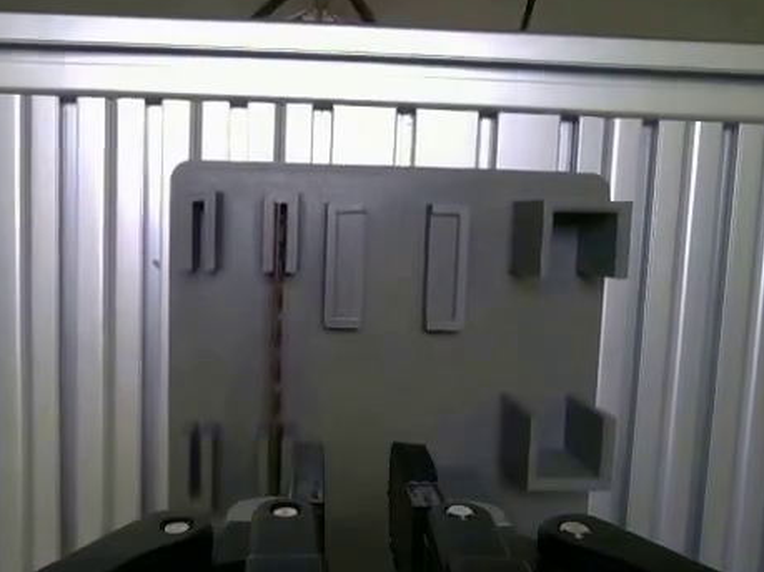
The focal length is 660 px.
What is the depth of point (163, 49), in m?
0.305
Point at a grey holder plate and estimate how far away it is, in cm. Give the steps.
Pixel: (446, 288)
Endpoints: (169, 379), (594, 391)
Size in the image = √((594 - 169)² + (391 - 379)²) = 425 px
Actual size ≈ 20.5 cm
Distance = focal length × actual size / size in the image = 660 × 20.5 / 425 = 31.8 cm
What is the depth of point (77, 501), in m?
0.323
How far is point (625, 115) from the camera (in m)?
0.315
